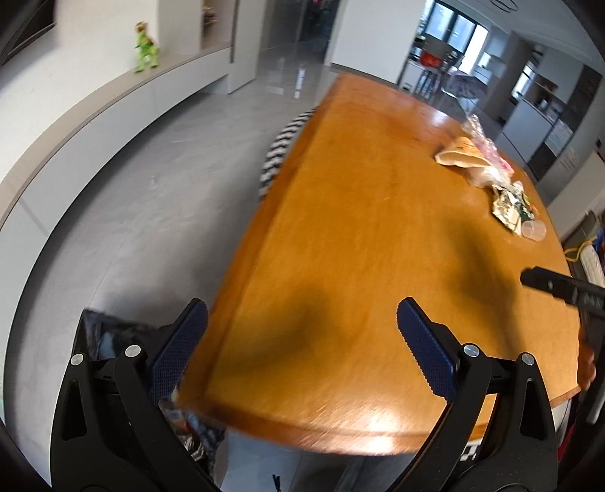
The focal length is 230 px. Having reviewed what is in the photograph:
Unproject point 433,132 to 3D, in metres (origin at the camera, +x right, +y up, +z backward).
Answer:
(0.287, 0.245, -0.417)

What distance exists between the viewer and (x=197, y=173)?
0.800 m

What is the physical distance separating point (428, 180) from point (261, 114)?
3.542 ft

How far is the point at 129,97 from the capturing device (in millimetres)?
517

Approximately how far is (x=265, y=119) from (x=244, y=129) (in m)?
0.158

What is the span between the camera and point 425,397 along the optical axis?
0.464 feet

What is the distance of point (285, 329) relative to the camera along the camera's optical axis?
0.522ft

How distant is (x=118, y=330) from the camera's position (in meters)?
0.270

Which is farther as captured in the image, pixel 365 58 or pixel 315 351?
pixel 365 58

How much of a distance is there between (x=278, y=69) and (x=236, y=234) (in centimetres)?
177.4

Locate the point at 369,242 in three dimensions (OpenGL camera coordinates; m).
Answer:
(0.063, 0.001, -0.216)

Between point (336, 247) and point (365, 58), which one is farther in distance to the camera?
point (365, 58)

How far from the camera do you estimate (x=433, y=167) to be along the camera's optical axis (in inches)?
12.82

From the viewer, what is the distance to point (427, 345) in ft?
0.253

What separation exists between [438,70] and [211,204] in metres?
3.260

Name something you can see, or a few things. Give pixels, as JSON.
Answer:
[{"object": "black trash bag", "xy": [110, 333]}]

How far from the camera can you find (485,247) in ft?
0.826

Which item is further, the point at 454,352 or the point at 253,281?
the point at 253,281
